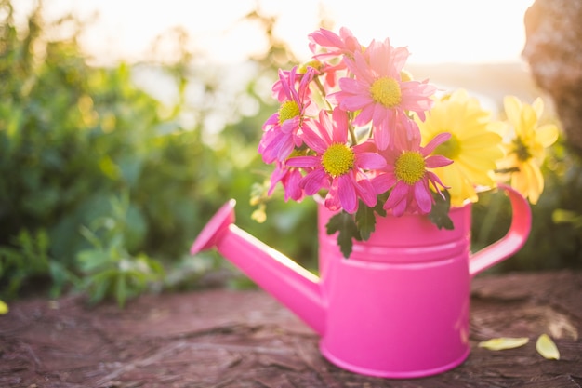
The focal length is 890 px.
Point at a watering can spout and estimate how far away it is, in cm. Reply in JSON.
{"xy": [264, 266], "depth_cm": 59.2}
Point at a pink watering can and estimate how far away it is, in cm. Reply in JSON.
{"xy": [380, 286], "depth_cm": 54.7}
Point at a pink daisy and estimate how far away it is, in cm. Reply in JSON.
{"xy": [383, 94], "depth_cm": 48.6}
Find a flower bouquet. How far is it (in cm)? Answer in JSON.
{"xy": [390, 140], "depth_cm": 49.3}
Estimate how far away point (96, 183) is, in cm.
86.8
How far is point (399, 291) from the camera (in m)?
0.55
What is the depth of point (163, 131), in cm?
87.1
